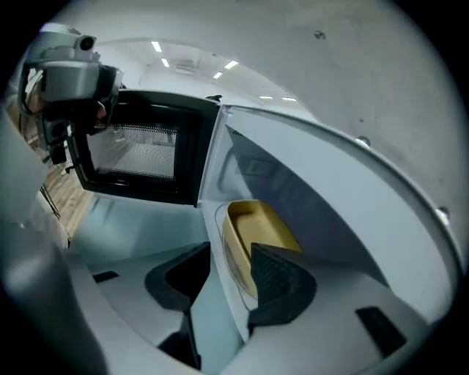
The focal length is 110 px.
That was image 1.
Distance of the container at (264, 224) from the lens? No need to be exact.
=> roughly 244 millimetres
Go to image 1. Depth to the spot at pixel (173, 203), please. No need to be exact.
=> roughly 269 millimetres
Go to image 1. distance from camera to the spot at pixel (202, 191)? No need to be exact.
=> roughly 258 millimetres
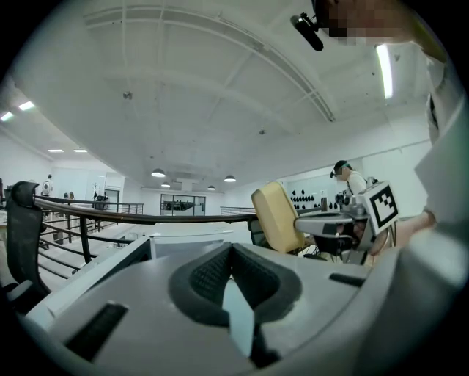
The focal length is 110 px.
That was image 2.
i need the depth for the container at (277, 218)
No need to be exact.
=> roughly 191 millimetres
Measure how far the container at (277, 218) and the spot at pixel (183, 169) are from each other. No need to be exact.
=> roughly 5727 millimetres
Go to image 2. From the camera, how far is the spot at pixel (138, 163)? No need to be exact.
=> roughly 3933 millimetres
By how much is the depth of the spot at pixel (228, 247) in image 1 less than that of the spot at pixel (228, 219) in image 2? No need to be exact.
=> 834 millimetres
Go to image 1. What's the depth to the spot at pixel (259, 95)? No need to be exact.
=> roughly 4281 millimetres
